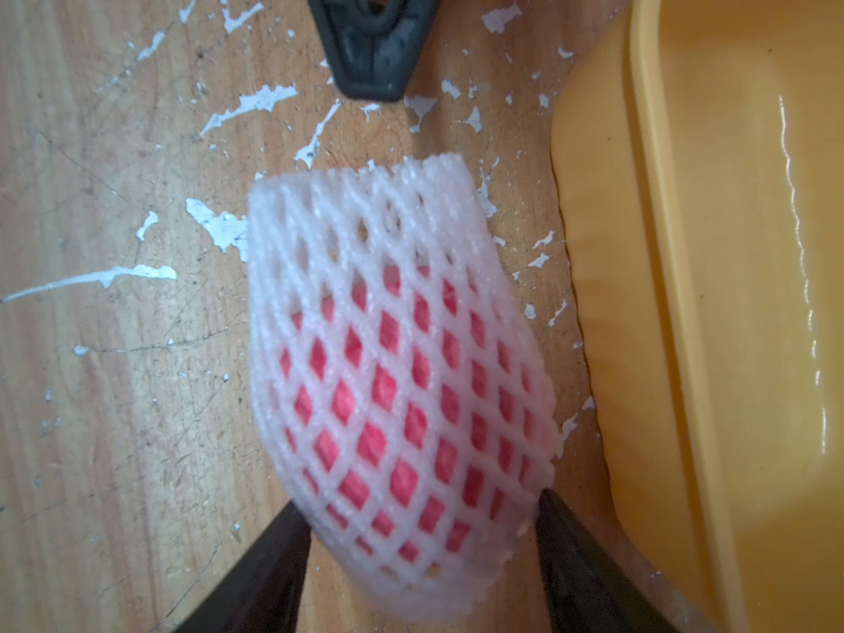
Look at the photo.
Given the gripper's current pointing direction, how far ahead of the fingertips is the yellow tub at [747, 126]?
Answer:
14.4 cm.
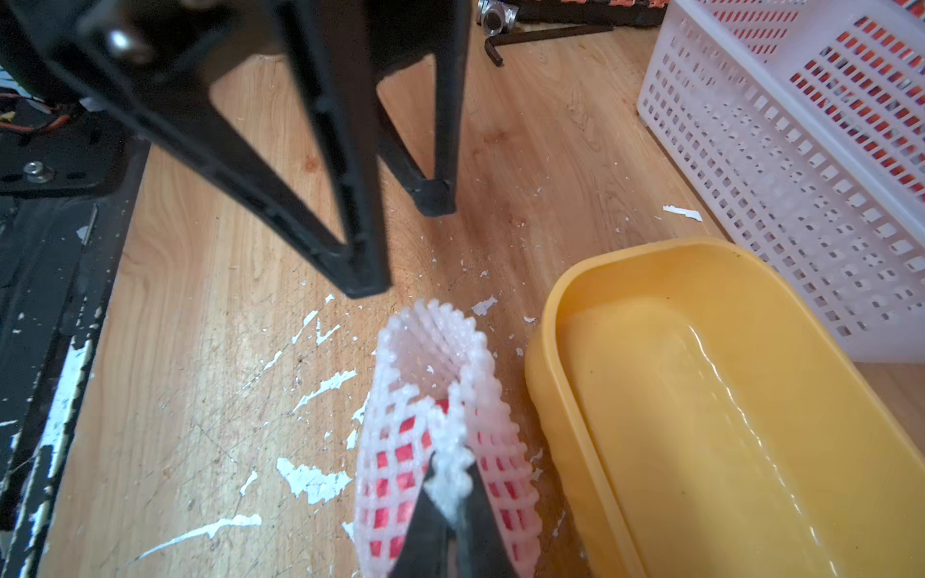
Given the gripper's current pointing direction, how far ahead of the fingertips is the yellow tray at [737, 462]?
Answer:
7.4 cm.
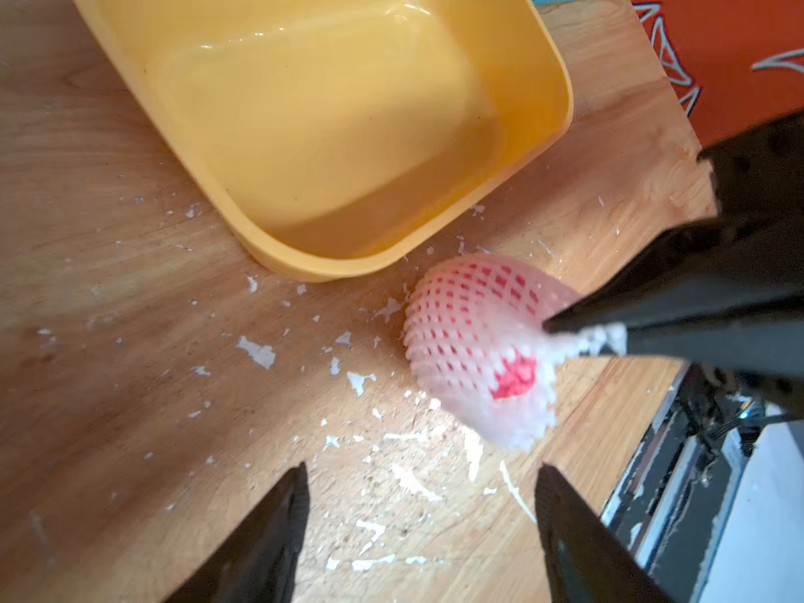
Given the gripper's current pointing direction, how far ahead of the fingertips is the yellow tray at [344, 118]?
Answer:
17.9 cm.
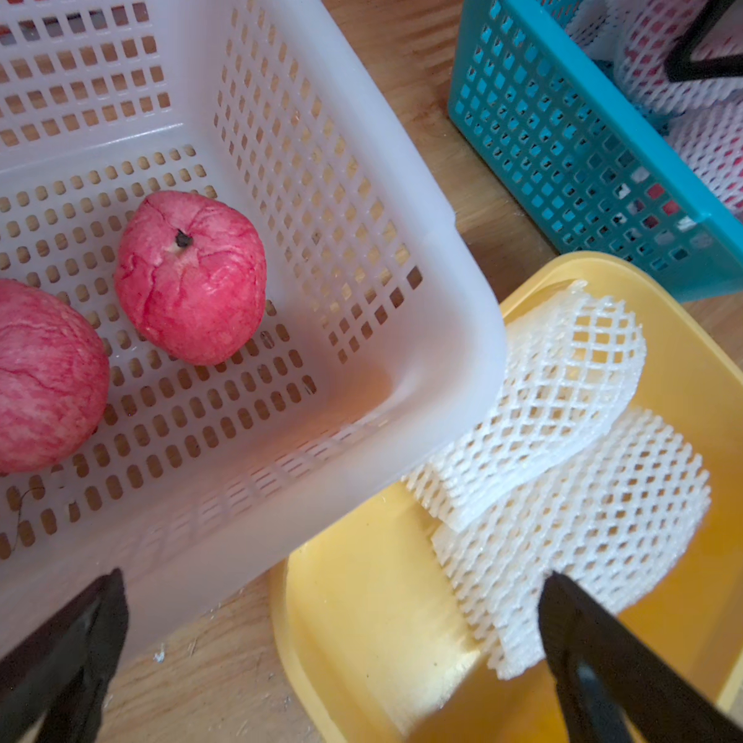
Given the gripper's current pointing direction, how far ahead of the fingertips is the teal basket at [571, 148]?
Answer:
19.7 cm.
